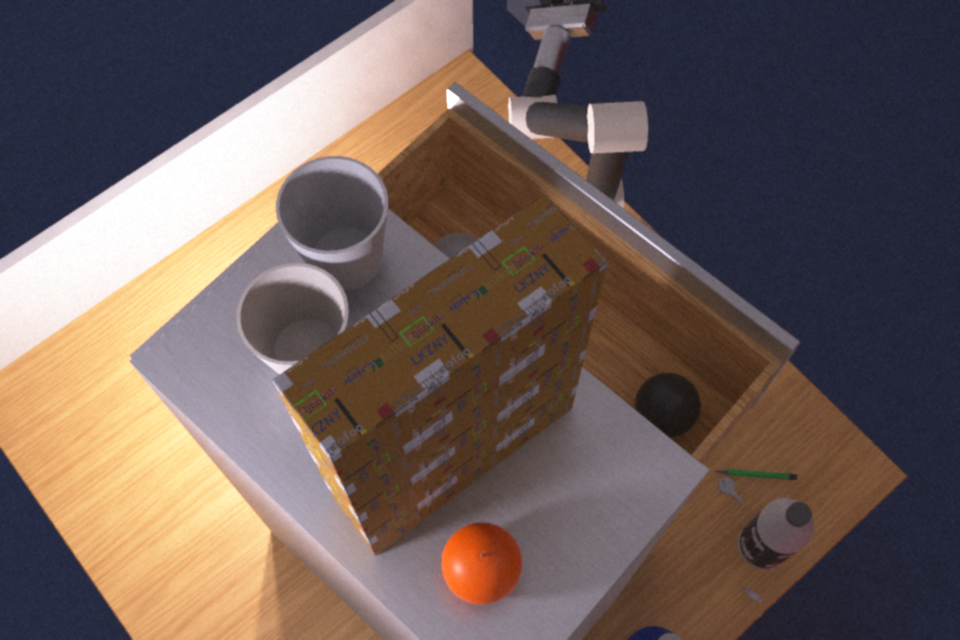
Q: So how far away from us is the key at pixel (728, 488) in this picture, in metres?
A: ~1.56 m
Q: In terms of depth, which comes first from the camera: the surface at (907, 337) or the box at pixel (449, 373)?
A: the box at pixel (449, 373)
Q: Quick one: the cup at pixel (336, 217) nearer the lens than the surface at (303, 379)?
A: no
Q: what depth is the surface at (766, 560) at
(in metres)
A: ~1.46 m
